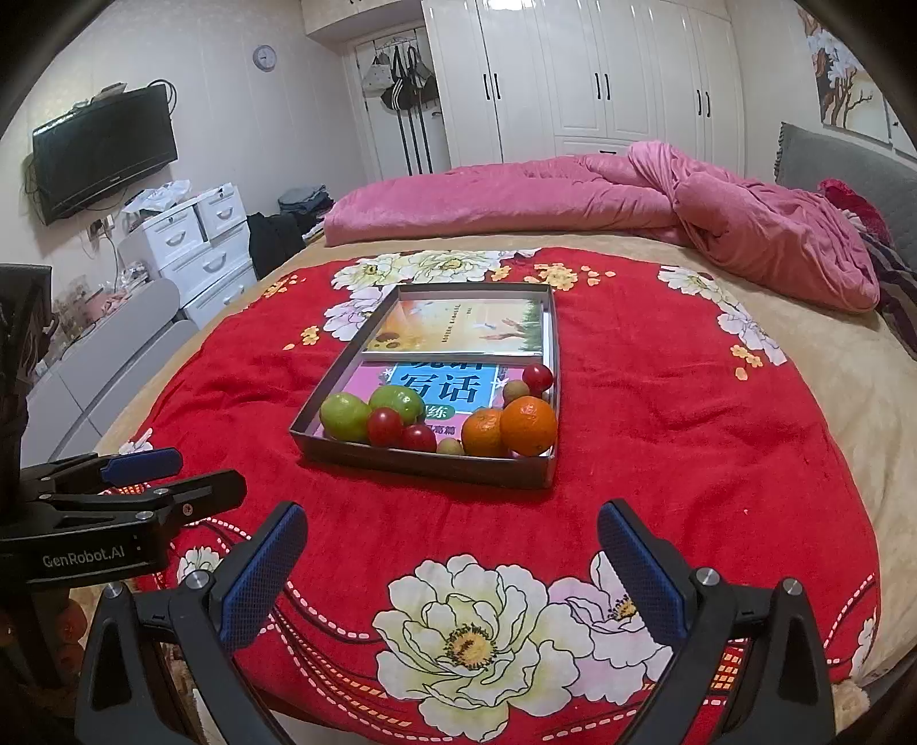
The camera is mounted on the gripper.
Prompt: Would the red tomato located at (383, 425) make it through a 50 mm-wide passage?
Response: yes

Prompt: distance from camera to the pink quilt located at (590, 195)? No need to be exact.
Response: 685 mm

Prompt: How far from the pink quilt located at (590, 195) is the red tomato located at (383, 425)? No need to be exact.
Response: 758 mm

